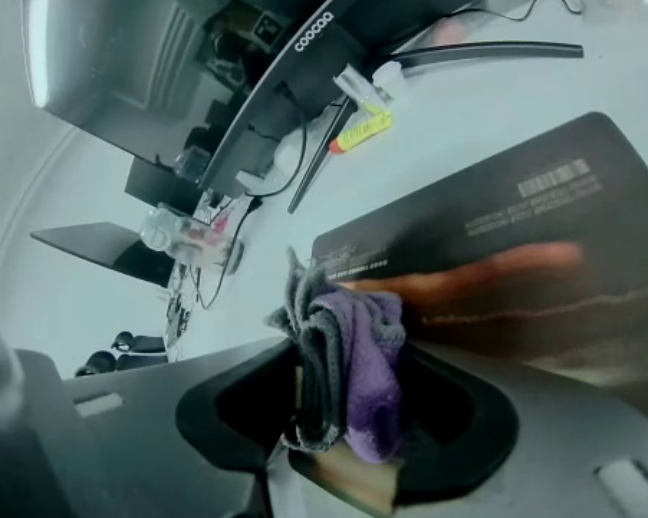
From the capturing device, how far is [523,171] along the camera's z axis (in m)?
0.080

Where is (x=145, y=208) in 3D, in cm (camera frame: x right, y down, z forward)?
(-209.6, -51.6, 214.3)

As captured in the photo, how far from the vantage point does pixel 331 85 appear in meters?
0.251

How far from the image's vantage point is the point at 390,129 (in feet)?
0.592

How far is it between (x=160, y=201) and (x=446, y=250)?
3.801 ft

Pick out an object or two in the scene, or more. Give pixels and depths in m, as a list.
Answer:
- cloth (354, 366): 0.081 m

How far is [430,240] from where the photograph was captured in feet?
0.384

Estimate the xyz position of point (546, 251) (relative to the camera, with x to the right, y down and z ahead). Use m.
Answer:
(0.096, 0.000, 0.067)

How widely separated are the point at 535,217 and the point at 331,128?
0.765 ft

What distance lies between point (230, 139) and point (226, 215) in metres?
0.446

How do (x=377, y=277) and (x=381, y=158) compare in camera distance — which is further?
(x=381, y=158)

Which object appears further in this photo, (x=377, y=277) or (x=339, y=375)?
(x=377, y=277)

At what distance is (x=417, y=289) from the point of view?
11.5 cm

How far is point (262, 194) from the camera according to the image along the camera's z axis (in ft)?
1.436

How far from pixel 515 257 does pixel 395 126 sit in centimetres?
16.1

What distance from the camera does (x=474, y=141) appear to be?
10.7cm

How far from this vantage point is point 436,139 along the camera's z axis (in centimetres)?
13.3

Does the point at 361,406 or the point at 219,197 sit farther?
the point at 219,197
